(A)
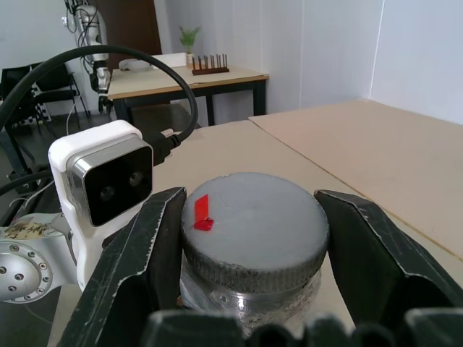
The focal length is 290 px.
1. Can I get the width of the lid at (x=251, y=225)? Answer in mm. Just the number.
42
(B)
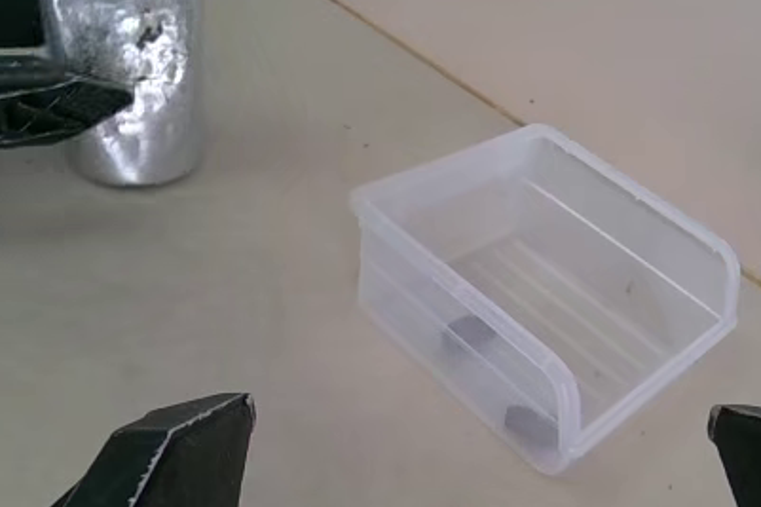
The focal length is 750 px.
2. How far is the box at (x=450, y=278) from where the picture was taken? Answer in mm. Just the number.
230
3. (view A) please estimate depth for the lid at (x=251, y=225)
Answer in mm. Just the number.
85
